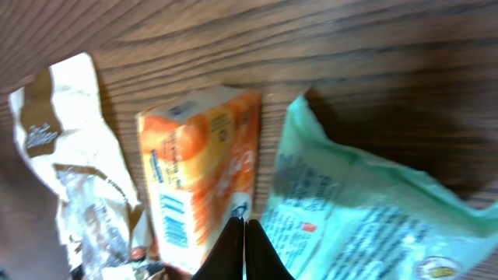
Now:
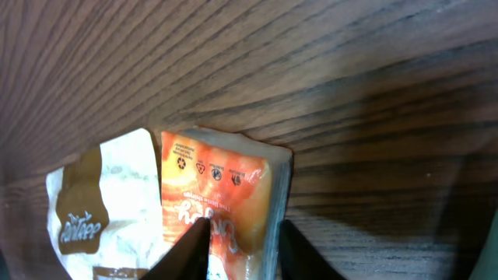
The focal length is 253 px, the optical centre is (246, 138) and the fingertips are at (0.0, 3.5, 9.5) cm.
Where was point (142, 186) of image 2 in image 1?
[86, 101]
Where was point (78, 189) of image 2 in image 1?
[36, 105]
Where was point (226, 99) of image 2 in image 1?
[144, 31]
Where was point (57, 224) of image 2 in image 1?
[23, 135]
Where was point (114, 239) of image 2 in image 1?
[66, 143]
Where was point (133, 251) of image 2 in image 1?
[83, 152]
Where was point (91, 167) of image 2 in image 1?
[44, 86]
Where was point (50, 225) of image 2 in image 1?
[16, 136]
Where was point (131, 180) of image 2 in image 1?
[78, 97]
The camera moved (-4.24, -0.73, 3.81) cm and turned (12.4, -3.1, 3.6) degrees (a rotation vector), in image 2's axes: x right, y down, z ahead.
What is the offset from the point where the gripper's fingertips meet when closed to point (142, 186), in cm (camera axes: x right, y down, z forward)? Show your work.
In image 1: (86, 101)
Lens distortion: small
Without the rotation = (86, 101) rotated by (-12.4, 3.1, -3.6) degrees = (105, 166)
Disparity in x = 105 - 142 = -37 px
Pixels from centre = 105 - 246 = -141 px
Depth = (focal length * move right - pixels from centre * move ahead) / disparity = (253 * (-4.24) - (-141) * 3.81) / (-37) = (-1072.72 - (-537.21)) / (-37) = -535.51 / (-37) = 14.5 cm
Right of the camera = (x - centre x) * depth / focal length = (142 - 246) * 14.5 / 253 = -6.0 cm
Down from the camera = (y - centre y) * depth / focal length = (186 - 138) * 14.5 / 253 = 2.8 cm
Offset = (right, down, depth) - fingertips = (-6.0, 2.8, 14.5) - (0.0, 3.5, 9.5) = (-6.0, -0.7, 5.0) cm
If I closed now, would that point be between the fingertips? no
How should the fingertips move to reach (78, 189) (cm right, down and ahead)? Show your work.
In image 1: (36, 105)
Lens distortion: small
Without the rotation = (36, 105) rotated by (-12.4, 3.1, -3.6) degrees = (58, 173)
Disparity in x = 58 - 78 = -20 px
Pixels from centre = 58 - 246 = -188 px
Depth = (focal length * move right - pixels from centre * move ahead) / disparity = (253 * (-4.24) - (-188) * 3.81) / (-20) = (-1072.72 - (-716.28)) / (-20) = -356.44 / (-20) = 17.8 cm
Right of the camera ~ -12.0 cm
Down from the camera ~ 3.6 cm
Offset = (right, down, depth) - fingertips = (-12.0, 3.6, 17.8) - (0.0, 3.5, 9.5) = (-12.0, 0.1, 8.3) cm
If I closed now, would that point be between the fingertips? no
